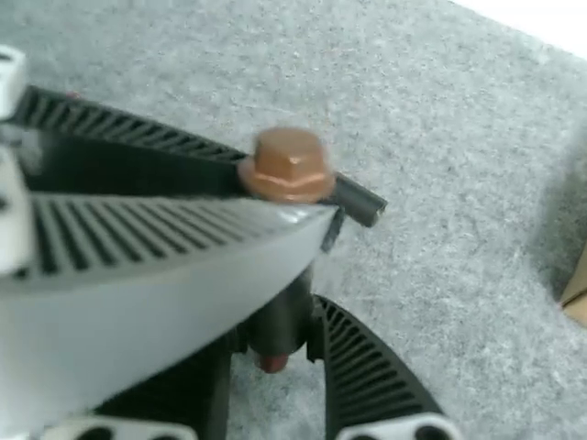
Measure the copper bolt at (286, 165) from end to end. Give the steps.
Real size ≈ 1.9 cm
Opposite edges: (239, 165), (326, 165)
Size in the image = 326 - 239 = 87 px
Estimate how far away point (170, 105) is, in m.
0.268
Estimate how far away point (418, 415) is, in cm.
7.7
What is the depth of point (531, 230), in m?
0.247
